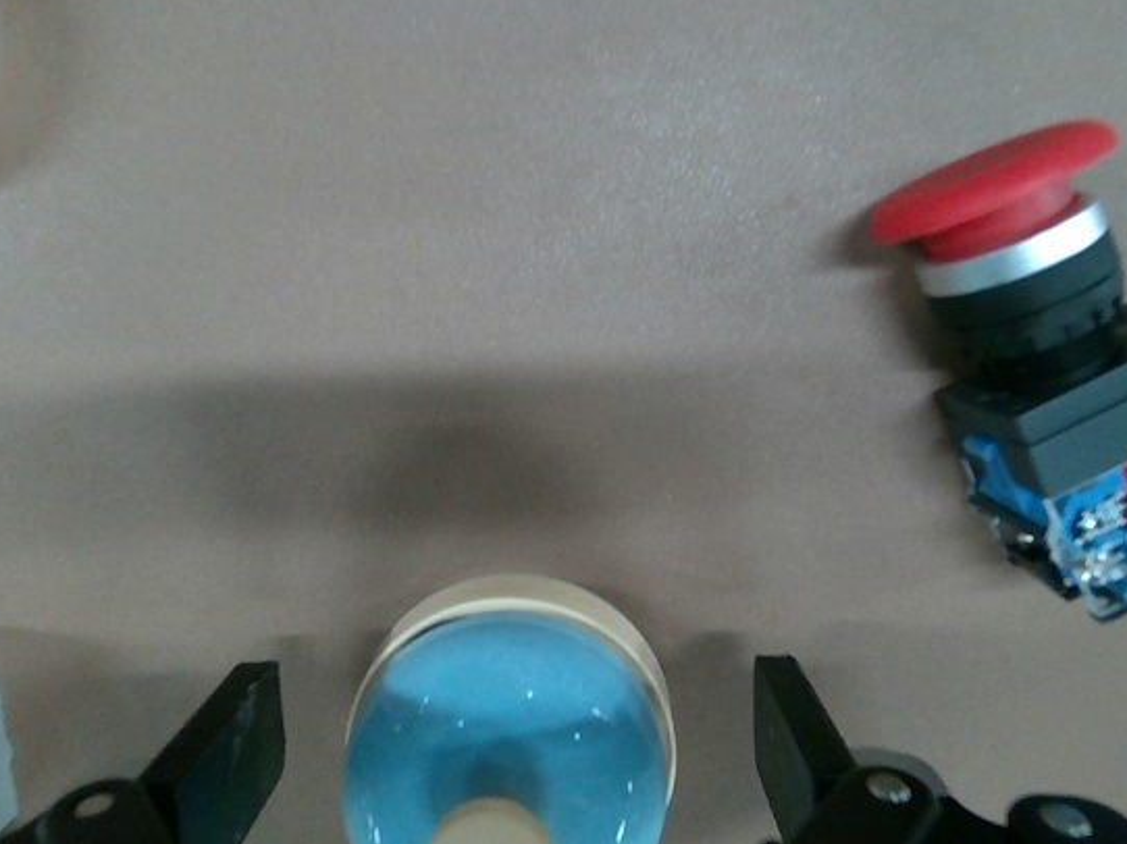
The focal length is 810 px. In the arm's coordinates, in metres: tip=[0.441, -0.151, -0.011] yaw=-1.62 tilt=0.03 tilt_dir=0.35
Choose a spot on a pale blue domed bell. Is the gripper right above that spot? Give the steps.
Pale blue domed bell: at (506, 736)
Going straight down, the gripper lands at: (517, 674)
Error right in the image ≈ 0.000 m
Error up in the image ≈ 0.003 m
Image right, in the arm's axes = (cos(yaw), sin(yaw)) = (cos(-1.62), sin(-1.62)) = (-0.049, -0.999)
Image up, in the arm's axes = (-sin(yaw), cos(yaw)) = (0.999, -0.049)
Move = error right · image right + error up · image up = 0.000 · (-0.049, -0.999) + 0.003 · (0.999, -0.049) = (0.003, 0.000) m
Target = tip + move = (0.441, -0.151) + (0.003, 0.000) = (0.444, -0.151) m
Distance to move = √(0.003² + 0.000²) = 0.003 m
Lined up (within 0.02 m)? 0.003 < 0.02, so yes
